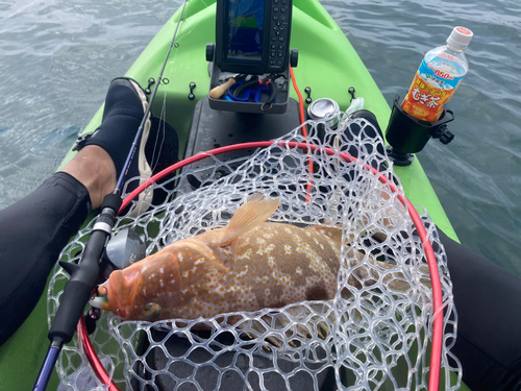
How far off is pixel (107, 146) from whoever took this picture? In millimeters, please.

about 721 mm

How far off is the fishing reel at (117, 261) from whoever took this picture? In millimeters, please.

about 450 mm

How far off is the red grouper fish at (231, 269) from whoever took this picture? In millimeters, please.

about 434 mm

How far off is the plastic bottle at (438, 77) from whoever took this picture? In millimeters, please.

about 592 mm

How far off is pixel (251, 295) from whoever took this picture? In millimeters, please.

about 427 mm

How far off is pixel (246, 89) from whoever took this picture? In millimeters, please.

about 676 mm

